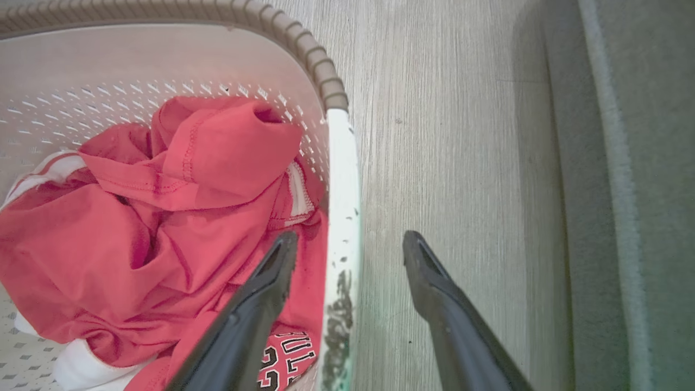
### In this image, is the point at (512,200) over 200 millimetres away from the camera?
Yes.

### I'd like to know which is nearer the camera: the point at (505,57) or the point at (162,60). Reply in plain English.
The point at (162,60), I think.

### i need the depth for the point at (478,234)
Reply in plain English.
Maybe 250 millimetres.

### Estimate how far from the lens the point at (364,61) is. Reply in plain English.
The depth is 300 millimetres.

